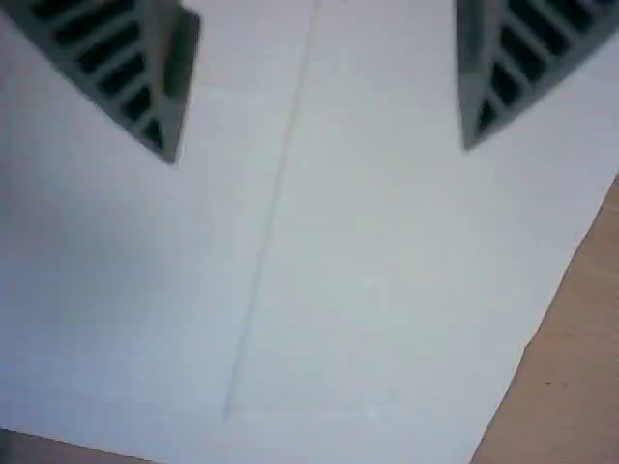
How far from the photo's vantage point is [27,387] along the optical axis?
0.872ft

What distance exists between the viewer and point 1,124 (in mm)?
221

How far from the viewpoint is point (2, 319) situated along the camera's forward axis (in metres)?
0.255

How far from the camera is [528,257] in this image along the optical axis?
0.861ft

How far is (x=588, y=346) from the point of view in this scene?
10.55 inches

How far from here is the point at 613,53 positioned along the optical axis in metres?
0.231

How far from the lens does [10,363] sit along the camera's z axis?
0.860ft
